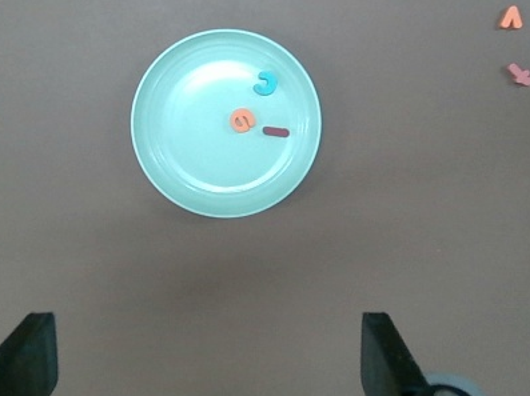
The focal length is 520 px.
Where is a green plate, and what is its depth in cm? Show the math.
Location: (216, 170)
Edges: (131, 123), (321, 123)
Span in pixels = 321 - 131 = 190 px
Physical span ≈ 19.7 cm
Depth = focal length × physical span / span in pixels = 520 × 19.7 / 190 = 53.9 cm
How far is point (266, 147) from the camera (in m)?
0.56
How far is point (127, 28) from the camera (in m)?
0.55
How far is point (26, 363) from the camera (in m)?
0.13
